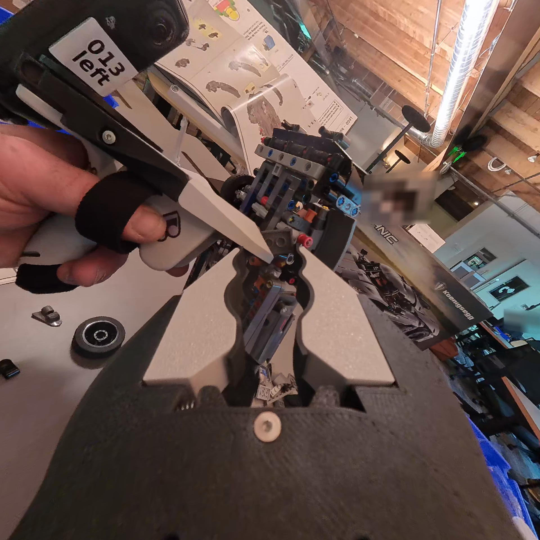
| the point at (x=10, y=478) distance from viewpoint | 6in |
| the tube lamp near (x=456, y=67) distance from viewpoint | 110in |
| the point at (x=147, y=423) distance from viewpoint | 2in |
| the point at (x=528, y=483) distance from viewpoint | 92in |
